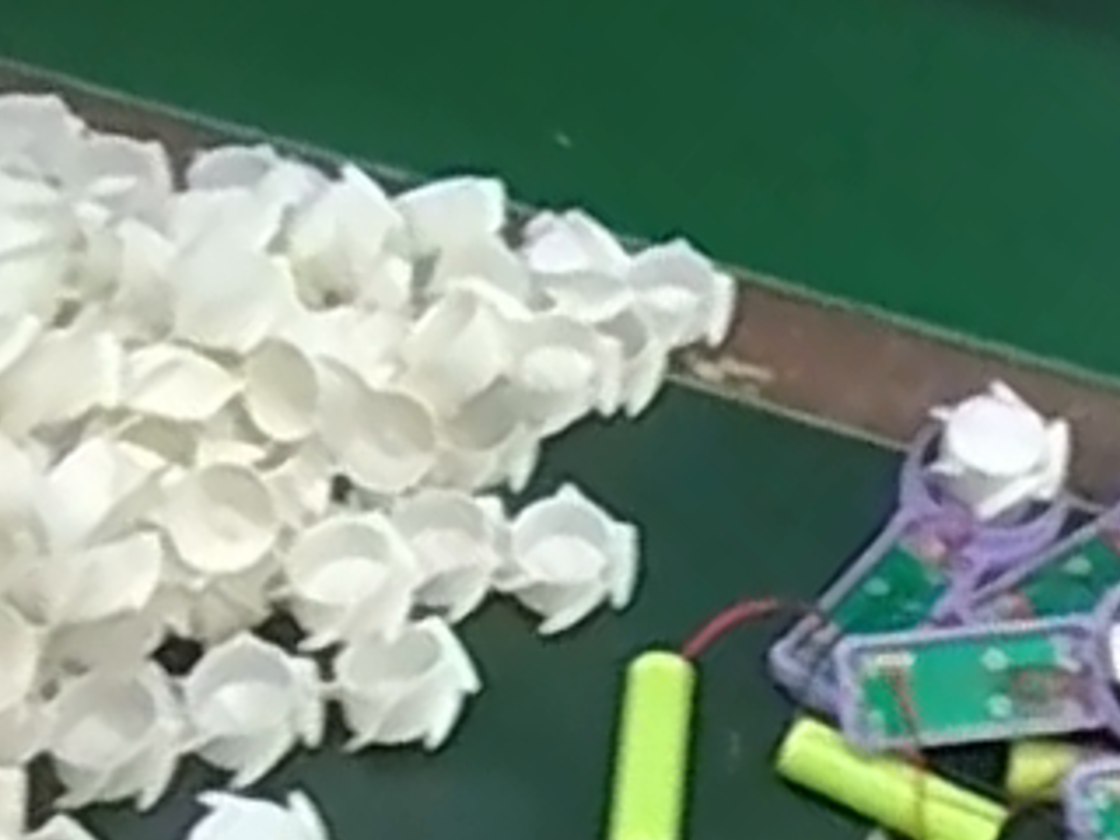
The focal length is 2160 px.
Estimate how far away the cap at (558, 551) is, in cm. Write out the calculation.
Opposite edges: (566, 485), (565, 632)
Physical size ≈ 3.5 cm
Apparent size = √((566 - 565)² + (632 - 485)²) = 147 px
Depth = focal length × physical size / apparent size = 2160 × 3.5 / 147 = 51.4 cm
